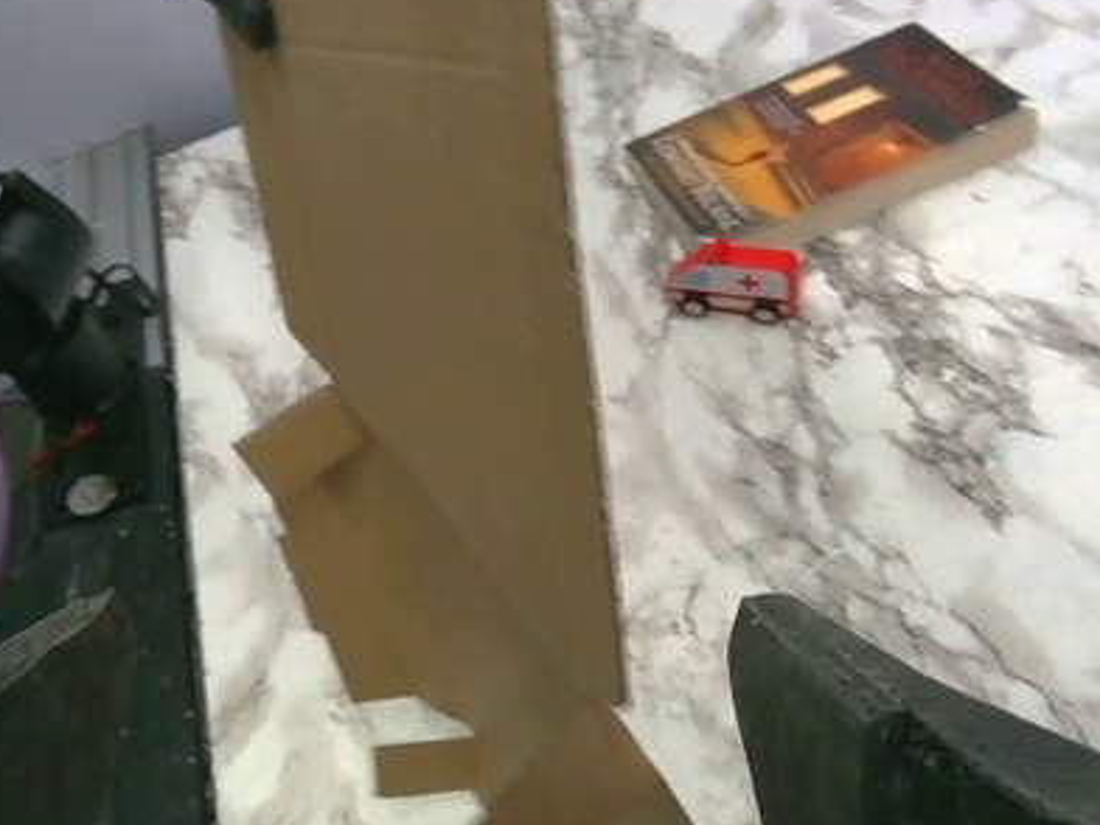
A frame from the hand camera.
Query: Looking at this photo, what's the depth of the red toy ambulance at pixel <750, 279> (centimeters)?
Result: 57.0 cm
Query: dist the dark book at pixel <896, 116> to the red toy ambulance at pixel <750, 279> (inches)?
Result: 6.0 in
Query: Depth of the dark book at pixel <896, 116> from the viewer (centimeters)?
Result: 62.7 cm
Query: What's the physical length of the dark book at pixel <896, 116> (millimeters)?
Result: 201 mm
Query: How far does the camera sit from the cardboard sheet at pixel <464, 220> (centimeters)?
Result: 20.1 cm
